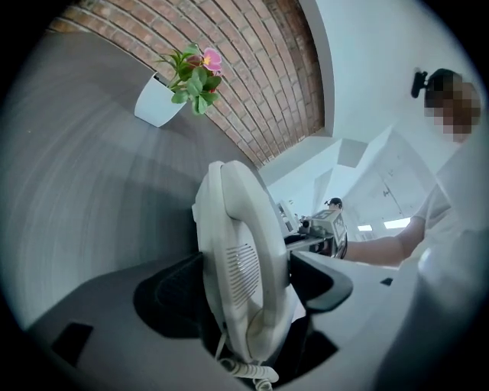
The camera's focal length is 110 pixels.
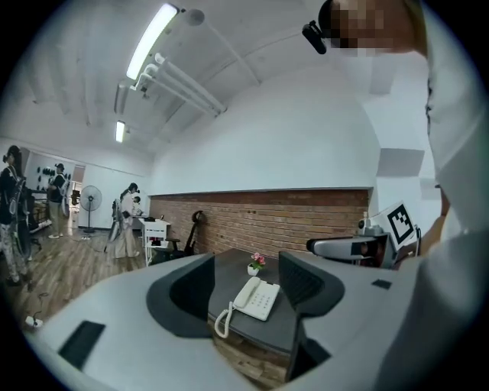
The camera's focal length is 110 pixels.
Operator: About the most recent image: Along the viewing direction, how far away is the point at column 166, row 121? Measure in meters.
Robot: 2.159 meters
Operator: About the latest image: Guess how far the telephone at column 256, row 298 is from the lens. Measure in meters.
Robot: 0.436 meters
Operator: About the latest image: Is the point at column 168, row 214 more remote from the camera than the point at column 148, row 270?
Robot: Yes
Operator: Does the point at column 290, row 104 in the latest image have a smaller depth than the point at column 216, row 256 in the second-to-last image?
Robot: No
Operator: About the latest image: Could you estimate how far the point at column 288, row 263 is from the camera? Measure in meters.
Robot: 0.078 meters
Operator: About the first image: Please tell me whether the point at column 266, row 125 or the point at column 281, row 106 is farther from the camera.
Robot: The point at column 266, row 125
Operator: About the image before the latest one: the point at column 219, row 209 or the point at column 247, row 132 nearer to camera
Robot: The point at column 219, row 209
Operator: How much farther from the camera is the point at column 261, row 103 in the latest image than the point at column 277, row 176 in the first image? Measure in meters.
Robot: 0.346 meters
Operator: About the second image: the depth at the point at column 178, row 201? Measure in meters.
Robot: 2.277 meters
